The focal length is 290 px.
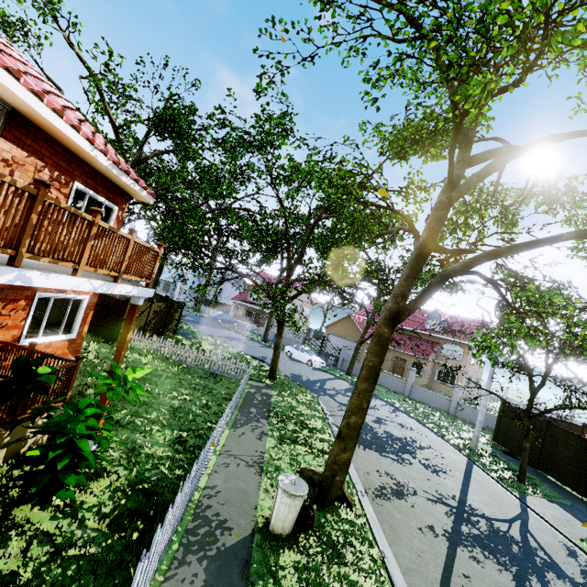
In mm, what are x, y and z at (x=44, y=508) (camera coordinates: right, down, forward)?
(-3735, 3226, 4402)

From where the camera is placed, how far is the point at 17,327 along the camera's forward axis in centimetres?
720

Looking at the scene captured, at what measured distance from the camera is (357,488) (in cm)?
851

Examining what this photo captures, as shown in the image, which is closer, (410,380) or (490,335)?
(490,335)

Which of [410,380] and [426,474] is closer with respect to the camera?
[426,474]

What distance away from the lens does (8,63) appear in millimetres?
4836

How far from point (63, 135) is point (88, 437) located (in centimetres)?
621

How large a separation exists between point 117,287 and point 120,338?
67.2 inches

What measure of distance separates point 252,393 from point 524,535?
10.5 m

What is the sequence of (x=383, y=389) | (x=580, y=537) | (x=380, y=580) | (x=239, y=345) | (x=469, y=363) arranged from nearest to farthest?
(x=380, y=580), (x=580, y=537), (x=383, y=389), (x=239, y=345), (x=469, y=363)

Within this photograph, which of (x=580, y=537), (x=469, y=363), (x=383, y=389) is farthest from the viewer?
(x=469, y=363)

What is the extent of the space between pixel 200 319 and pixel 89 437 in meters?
35.7

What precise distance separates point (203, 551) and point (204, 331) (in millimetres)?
26289

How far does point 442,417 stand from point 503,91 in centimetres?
2124

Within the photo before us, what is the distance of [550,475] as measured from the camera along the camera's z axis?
46.8 feet

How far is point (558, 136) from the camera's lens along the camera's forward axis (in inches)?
283

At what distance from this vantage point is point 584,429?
1819cm

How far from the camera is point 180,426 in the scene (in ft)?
28.5

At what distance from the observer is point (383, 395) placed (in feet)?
75.4

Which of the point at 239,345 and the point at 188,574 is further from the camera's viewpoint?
the point at 239,345

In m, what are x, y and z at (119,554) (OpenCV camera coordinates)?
(-2.60, 3.91, 4.40)

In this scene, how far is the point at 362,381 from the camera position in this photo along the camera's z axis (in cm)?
738

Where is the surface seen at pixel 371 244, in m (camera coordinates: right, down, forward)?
(4.35, -2.75, 16.47)
